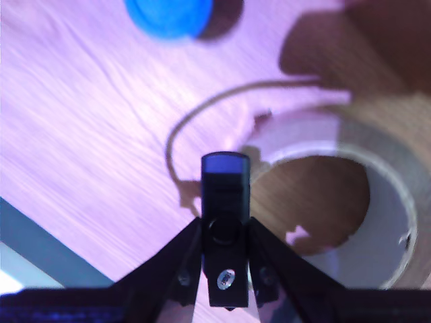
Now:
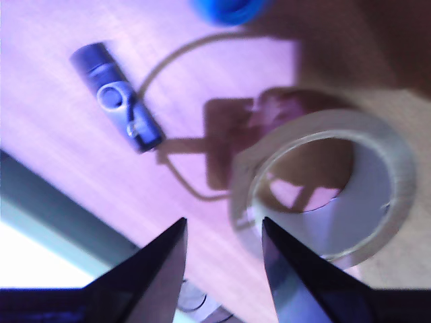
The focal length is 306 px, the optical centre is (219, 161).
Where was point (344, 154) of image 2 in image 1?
[355, 180]
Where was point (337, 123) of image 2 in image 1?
[316, 134]
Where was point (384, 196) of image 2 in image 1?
[402, 226]
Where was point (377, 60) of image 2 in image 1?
[374, 66]
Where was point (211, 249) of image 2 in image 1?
hidden
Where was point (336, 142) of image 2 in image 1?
[342, 167]
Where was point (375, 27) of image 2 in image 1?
[363, 30]
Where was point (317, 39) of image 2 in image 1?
[297, 51]
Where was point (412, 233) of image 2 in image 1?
out of view
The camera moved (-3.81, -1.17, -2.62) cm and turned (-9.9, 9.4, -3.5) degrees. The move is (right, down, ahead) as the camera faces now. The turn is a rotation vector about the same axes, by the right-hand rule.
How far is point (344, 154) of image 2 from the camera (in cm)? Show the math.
Match in image 1: (355, 180)
Lens distortion: small
Corrected for the turn = (355, 180) rotated by (9.9, -9.4, 3.5) degrees = (299, 134)
Parallax in x = 299 − 344 = -45 px
Pixels from centre = 299 − 219 = 80 px
Depth = (focal length × move right − pixels from centre × move ahead) ÷ parallax = (306 × (-3.81) − 80 × (-2.62)) ÷ (-45) = (-1165.86 − (-209.6)) ÷ (-45) = -956.26 ÷ (-45) = 21.3 cm
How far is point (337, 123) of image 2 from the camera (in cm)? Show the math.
Match in image 1: (316, 134)
Lens distortion: small
Corrected for the turn = (316, 134) rotated by (9.9, -9.4, 3.5) degrees = (268, 86)
Parallax in x = 268 − 337 = -69 px
Pixels from centre = 268 − 219 = 49 px
Depth = (focal length × move right − pixels from centre × move ahead) ÷ parallax = (306 × (-3.81) − 49 × (-2.62)) ÷ (-69) = (-1165.86 − (-128.38)) ÷ (-69) = -1037.48 ÷ (-69) = 15.0 cm
